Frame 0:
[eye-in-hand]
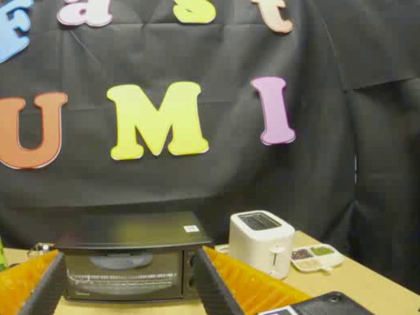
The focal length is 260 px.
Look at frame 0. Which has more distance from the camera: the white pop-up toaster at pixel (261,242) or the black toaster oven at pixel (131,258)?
the white pop-up toaster
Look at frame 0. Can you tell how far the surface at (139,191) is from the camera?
82.2 centimeters
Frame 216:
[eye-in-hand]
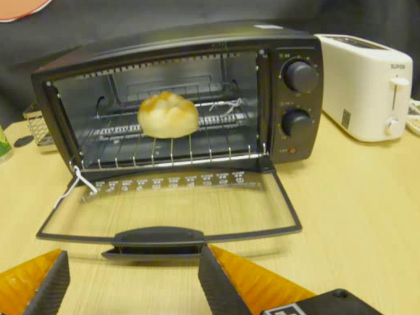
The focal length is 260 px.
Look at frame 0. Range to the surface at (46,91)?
75.3 centimeters
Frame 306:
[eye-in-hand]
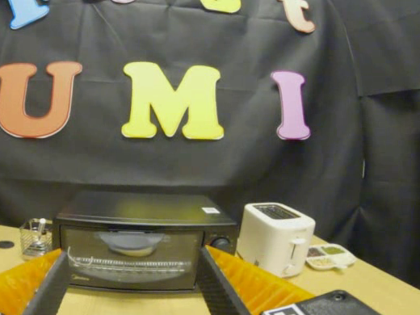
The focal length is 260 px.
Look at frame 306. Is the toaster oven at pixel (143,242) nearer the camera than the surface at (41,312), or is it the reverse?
the surface at (41,312)
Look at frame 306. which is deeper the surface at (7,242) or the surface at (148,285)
the surface at (7,242)
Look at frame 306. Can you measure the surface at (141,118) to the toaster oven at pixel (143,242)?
52.5 centimeters
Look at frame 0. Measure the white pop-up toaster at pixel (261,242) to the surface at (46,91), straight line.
86.4 centimeters
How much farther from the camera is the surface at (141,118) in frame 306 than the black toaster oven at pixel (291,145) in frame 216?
48.2 centimeters
